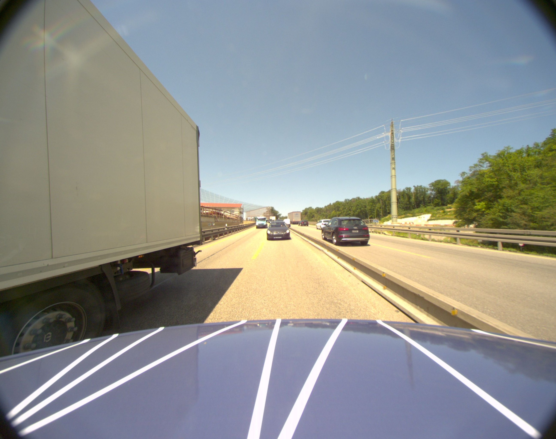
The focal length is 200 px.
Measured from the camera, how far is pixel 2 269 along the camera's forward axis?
55.6 inches

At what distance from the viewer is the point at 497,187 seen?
154 ft

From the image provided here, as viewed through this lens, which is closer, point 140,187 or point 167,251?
point 140,187

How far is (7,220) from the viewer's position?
57.2 inches

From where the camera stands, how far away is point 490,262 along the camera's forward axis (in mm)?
6807

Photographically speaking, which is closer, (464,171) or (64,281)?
(64,281)

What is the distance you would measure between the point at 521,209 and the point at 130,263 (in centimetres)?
5838

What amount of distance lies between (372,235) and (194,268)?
769cm

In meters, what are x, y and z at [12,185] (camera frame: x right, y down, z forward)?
(-2.03, -0.27, 1.49)

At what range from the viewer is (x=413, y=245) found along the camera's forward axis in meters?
11.2

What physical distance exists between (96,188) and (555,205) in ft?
177

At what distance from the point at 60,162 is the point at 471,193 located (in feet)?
268

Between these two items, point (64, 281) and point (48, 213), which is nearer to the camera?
point (48, 213)

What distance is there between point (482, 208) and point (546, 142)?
60.9 feet

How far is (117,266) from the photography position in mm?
2414

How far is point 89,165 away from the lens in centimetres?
210

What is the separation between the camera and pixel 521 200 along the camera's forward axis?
120 feet

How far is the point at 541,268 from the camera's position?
19.3 ft

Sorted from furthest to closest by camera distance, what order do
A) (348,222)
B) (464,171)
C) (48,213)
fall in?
(464,171) > (348,222) > (48,213)

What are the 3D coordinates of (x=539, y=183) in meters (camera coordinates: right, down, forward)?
(57.60, -8.38, 43.20)

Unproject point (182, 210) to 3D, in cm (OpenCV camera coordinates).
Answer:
(-202, -23, 408)

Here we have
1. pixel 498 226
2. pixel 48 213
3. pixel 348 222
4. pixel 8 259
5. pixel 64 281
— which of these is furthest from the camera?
pixel 498 226

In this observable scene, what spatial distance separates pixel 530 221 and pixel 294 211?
48.1 m
